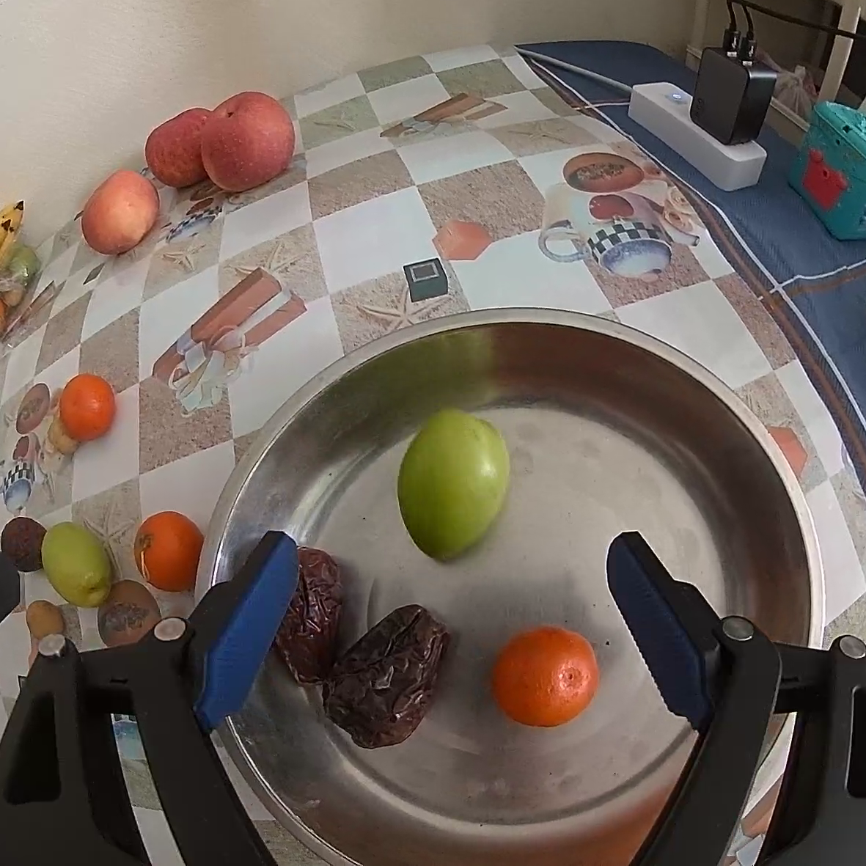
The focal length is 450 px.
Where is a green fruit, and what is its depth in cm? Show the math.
Pixel: (453, 474)
Endpoints: (419, 548), (483, 420)
Apparent span = sqrt((483 - 419)**2 + (548 - 420)**2) = 143 px
True span ~ 5.2 cm
Distance = focal length * true span / apparent span = 450 * 5.2 / 143 = 16.4 cm
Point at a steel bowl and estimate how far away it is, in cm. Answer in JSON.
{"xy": [620, 433], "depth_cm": 17.6}
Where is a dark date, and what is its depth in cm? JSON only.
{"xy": [380, 688], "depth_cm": 12.4}
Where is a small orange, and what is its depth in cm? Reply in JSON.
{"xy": [547, 669], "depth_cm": 12.1}
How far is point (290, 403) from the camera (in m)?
0.167
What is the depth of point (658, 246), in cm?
21.4
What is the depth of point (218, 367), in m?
0.218
